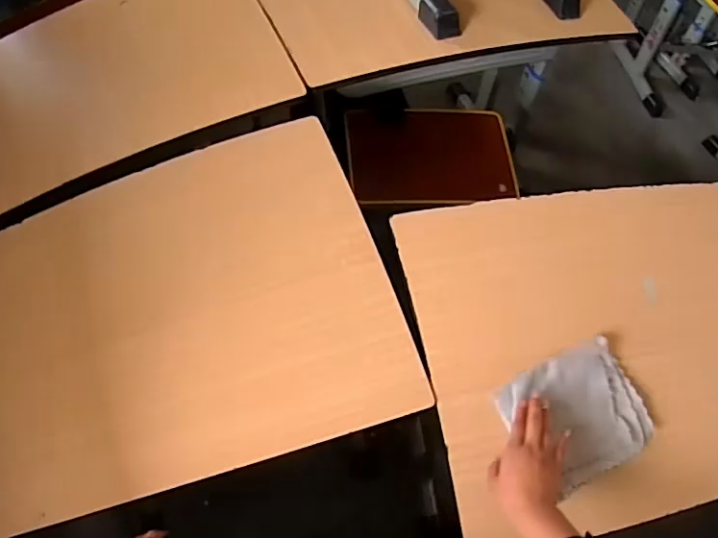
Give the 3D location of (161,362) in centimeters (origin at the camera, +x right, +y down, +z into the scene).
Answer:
(-23.9, 11.0, 68.6)

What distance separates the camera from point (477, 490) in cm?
62.8

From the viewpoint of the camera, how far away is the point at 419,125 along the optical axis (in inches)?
47.57

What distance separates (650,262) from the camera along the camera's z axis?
30.90 inches

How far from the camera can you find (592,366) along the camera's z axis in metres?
0.70

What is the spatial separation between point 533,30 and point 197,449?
0.85 meters

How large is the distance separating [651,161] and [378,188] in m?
1.14

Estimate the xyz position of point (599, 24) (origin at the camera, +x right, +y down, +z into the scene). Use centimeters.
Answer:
(44.1, -46.7, 95.5)

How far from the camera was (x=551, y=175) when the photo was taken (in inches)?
70.14

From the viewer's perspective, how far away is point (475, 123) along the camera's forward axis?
122.1 centimetres

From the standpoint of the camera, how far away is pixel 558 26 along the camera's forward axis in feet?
3.10

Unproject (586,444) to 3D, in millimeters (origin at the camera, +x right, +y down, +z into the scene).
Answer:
(276, 190, 648)

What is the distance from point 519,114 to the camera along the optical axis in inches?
56.82

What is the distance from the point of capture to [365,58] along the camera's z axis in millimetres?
909
